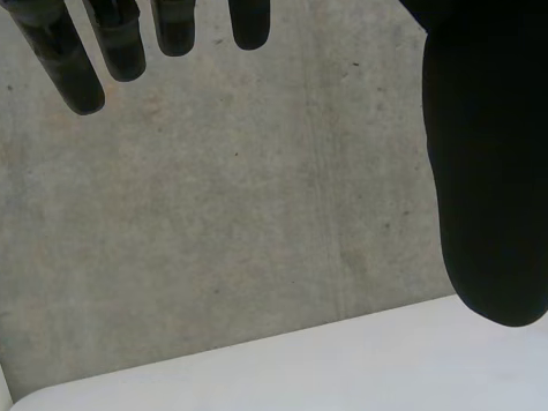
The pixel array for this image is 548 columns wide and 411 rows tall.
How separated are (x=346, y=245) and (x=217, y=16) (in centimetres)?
42.0

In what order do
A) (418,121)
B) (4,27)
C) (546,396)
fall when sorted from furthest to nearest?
(418,121) → (4,27) → (546,396)

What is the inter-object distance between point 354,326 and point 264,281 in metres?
0.171

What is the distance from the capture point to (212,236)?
2.420 feet

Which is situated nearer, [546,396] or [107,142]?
[546,396]

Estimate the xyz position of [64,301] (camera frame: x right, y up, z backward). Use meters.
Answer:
(-0.337, -0.155, -0.714)

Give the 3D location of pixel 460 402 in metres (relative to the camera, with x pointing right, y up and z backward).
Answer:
(0.219, -0.231, -0.522)

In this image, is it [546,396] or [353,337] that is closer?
[546,396]

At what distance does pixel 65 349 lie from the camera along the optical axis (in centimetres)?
72.5

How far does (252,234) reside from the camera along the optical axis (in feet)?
2.456

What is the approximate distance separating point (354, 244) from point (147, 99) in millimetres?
413

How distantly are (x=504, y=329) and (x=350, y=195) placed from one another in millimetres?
311

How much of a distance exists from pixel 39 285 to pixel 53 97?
0.960 feet

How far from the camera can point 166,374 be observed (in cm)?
70.8

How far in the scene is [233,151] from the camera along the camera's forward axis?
722 mm

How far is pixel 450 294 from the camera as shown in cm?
82.7

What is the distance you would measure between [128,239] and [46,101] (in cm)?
23.8

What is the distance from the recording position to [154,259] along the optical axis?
727 millimetres

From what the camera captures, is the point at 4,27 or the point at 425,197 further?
the point at 425,197

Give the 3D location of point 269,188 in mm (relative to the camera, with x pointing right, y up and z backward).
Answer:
(-8, 27, -741)

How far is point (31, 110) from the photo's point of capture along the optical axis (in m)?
0.663

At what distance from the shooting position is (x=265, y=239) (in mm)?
754

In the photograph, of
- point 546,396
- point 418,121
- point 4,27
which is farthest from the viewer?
point 418,121
